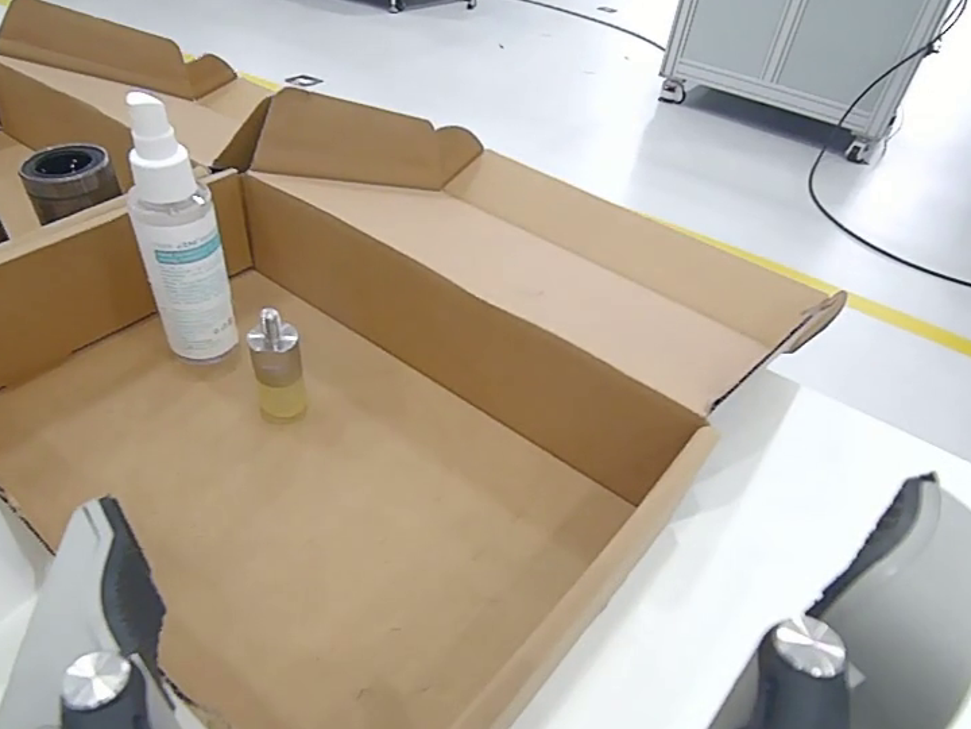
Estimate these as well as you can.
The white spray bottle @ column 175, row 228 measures 4 cm across.
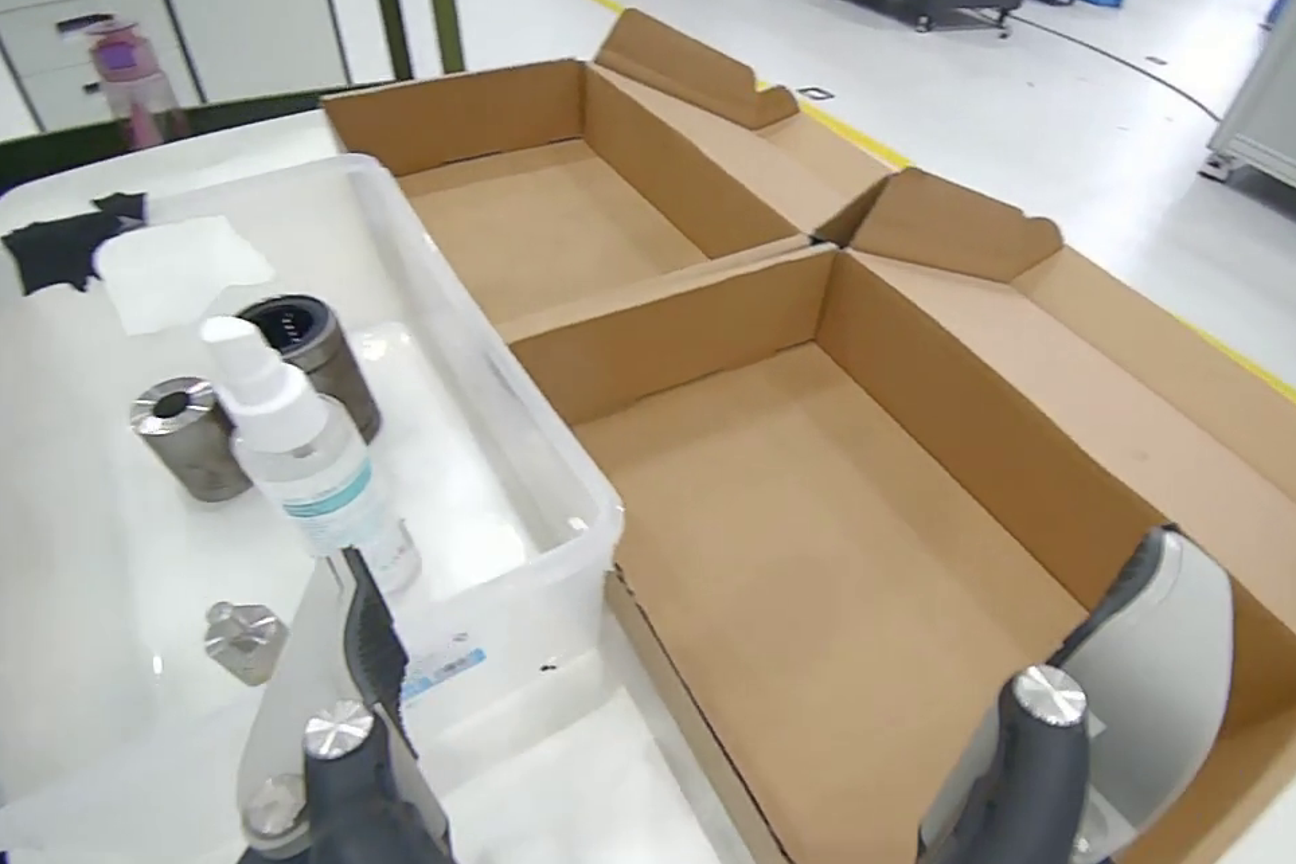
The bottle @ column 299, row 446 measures 4 cm across.
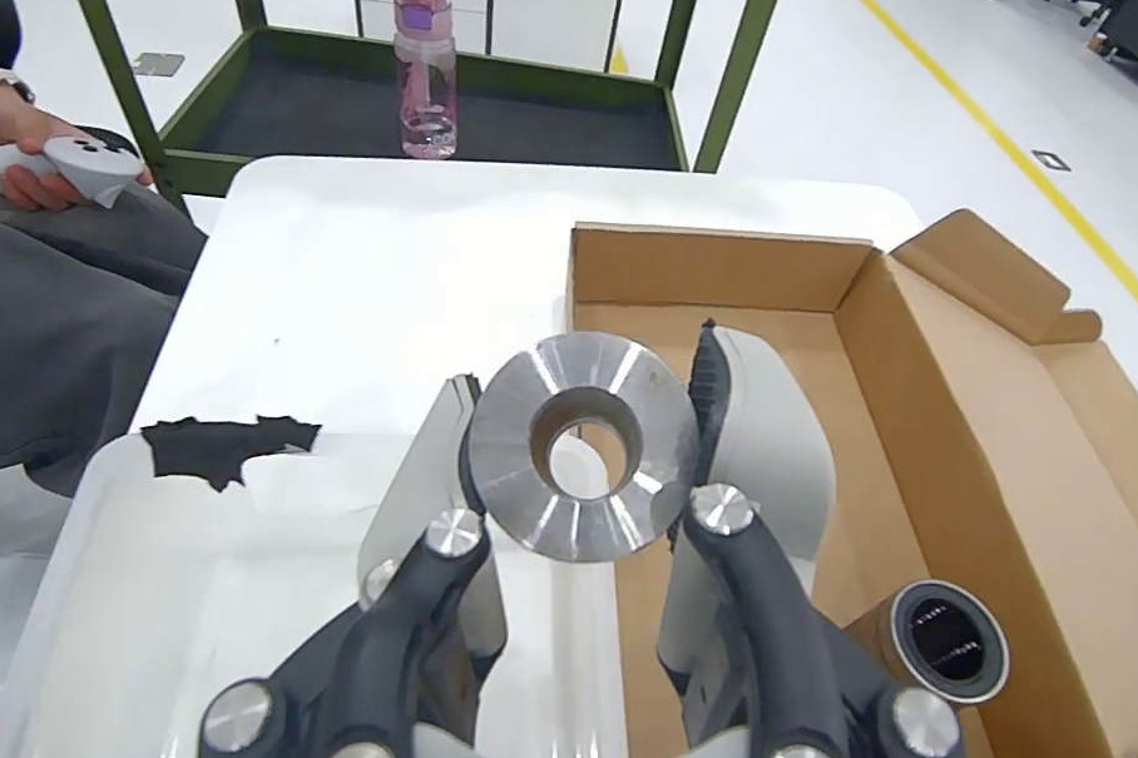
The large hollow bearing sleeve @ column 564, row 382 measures 4 cm across.
